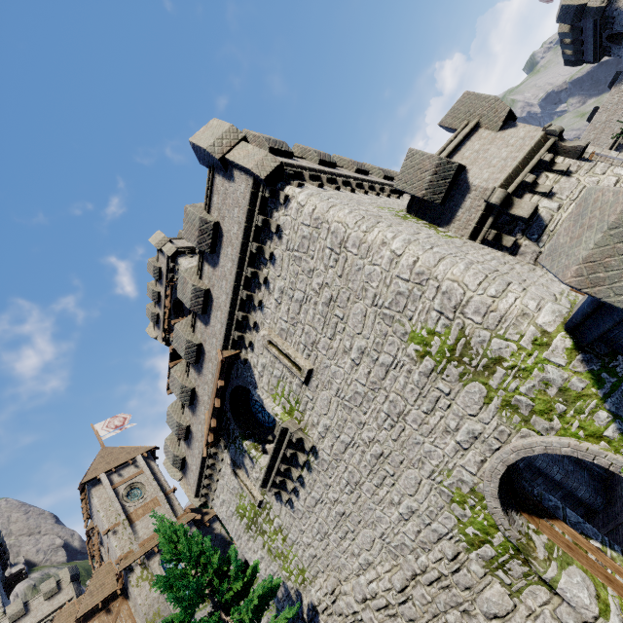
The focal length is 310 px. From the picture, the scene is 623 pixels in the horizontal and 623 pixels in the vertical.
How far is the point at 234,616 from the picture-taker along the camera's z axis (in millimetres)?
11633

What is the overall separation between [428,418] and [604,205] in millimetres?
5977

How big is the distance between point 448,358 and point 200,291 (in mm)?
10280

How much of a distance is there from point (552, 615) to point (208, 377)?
13.9 meters

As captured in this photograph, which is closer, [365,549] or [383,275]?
[383,275]

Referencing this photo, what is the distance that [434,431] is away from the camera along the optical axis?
8.31 m

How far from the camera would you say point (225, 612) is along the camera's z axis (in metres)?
12.5

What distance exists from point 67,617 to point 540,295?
42.8 metres

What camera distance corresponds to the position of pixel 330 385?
1052cm

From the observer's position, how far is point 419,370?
826cm

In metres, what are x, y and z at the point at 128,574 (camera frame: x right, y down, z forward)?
(-15.01, 21.54, 25.48)

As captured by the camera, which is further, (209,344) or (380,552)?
(209,344)

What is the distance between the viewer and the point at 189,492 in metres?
20.0

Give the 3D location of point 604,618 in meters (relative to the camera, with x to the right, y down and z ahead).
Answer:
(6.02, 6.30, 6.39)

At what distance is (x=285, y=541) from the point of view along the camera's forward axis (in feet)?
47.2

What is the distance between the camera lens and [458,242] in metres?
9.52

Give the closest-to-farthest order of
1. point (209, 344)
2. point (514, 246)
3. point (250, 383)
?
point (514, 246) < point (250, 383) < point (209, 344)

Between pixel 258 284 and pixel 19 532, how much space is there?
11324cm

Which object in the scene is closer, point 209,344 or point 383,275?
point 383,275

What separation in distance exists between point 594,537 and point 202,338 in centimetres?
1490

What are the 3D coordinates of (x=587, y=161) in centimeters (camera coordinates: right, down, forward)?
(907, -494, 1023)

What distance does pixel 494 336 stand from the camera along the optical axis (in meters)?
6.89

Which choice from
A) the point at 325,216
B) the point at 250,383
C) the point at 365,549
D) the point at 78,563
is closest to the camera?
the point at 325,216
